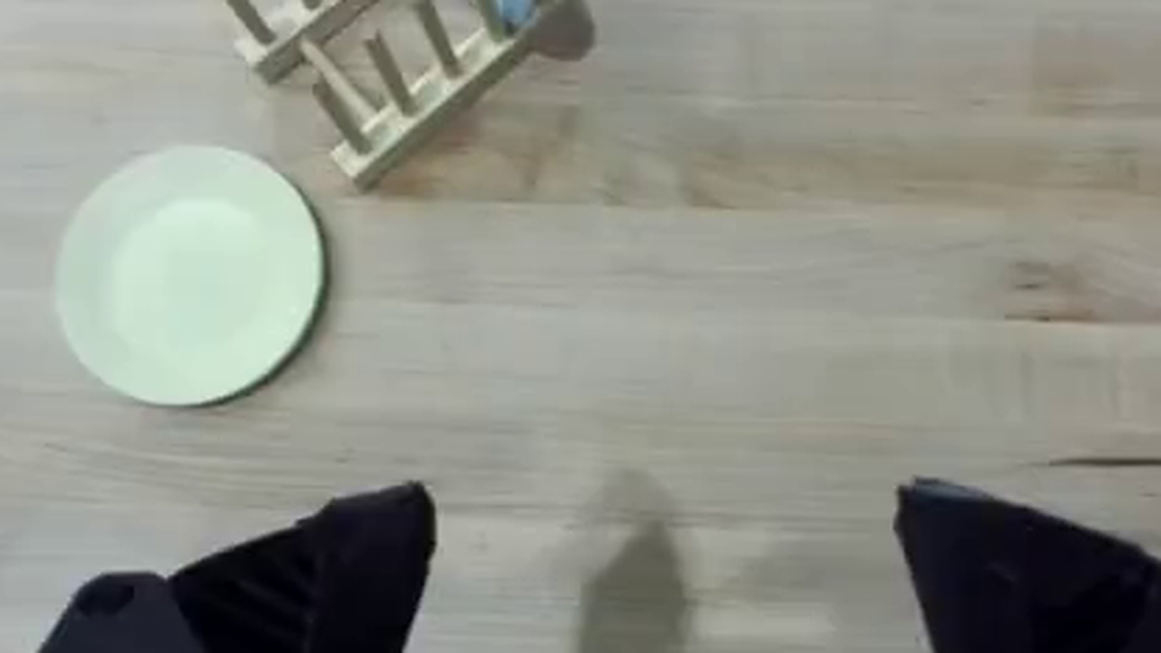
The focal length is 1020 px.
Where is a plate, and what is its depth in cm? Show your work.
Position in the image: (191, 255)
Endpoints: (57, 276), (322, 276)
Apparent size = 322 - 57 = 265 px
Physical size: about 11.7 cm
Distance from the camera = focal length * physical size / apparent size = 1020 * 11.7 / 265 = 45.0 cm
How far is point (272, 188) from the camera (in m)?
0.441
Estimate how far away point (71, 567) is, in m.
0.424
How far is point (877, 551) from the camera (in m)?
0.410
